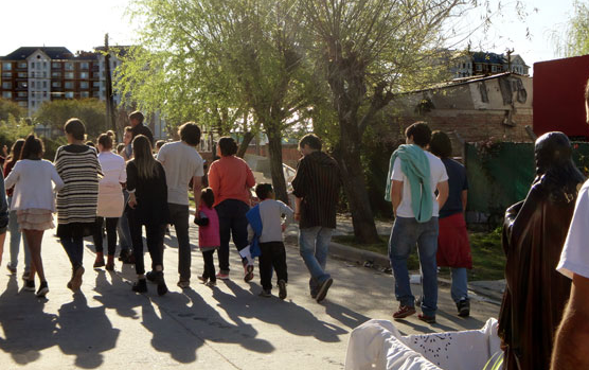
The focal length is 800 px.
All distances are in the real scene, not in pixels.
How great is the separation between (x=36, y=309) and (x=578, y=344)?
6935mm

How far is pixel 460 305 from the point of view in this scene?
321 inches

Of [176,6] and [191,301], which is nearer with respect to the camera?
[191,301]

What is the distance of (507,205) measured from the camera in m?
16.8

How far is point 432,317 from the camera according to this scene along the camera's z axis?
7802mm

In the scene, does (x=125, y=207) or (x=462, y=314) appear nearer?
(x=462, y=314)

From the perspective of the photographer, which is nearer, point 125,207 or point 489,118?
point 125,207

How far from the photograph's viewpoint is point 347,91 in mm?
14340

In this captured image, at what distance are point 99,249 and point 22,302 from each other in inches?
101

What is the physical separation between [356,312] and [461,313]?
1.06 metres

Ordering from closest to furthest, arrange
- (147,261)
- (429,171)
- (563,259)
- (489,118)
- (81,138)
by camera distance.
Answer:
1. (563,259)
2. (429,171)
3. (81,138)
4. (147,261)
5. (489,118)

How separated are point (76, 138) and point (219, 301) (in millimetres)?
2576

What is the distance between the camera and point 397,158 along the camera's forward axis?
7.70 m

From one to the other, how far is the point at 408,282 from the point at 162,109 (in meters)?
16.4

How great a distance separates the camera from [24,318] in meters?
7.73

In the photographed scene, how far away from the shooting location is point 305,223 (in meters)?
8.83

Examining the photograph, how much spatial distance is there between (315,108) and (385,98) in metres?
8.28

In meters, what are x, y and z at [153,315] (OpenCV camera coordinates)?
(-1.40, 1.29, 7.94)

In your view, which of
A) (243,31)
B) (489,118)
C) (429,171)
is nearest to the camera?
(429,171)

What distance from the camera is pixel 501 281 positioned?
33.9 feet

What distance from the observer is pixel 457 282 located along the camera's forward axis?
8.19 meters

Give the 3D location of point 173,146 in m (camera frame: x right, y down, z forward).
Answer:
(-1.46, -0.46, 9.65)

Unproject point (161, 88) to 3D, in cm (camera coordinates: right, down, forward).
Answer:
(-372, -270, 2241)
